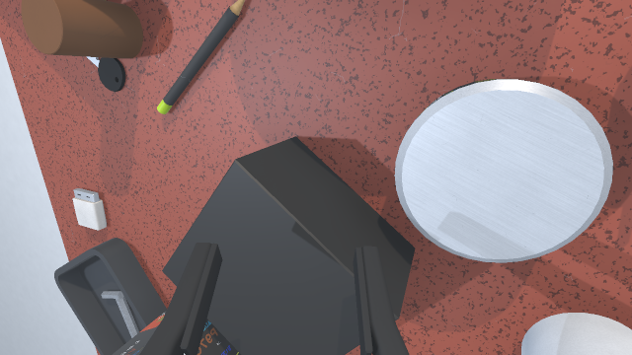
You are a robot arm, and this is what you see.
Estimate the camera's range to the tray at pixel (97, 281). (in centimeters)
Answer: 34.9 cm
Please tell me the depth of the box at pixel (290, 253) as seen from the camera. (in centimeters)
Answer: 15.3 cm
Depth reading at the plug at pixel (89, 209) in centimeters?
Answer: 30.5 cm
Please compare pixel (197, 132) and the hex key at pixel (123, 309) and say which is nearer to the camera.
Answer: pixel (197, 132)
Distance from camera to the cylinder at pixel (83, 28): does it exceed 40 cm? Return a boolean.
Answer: false
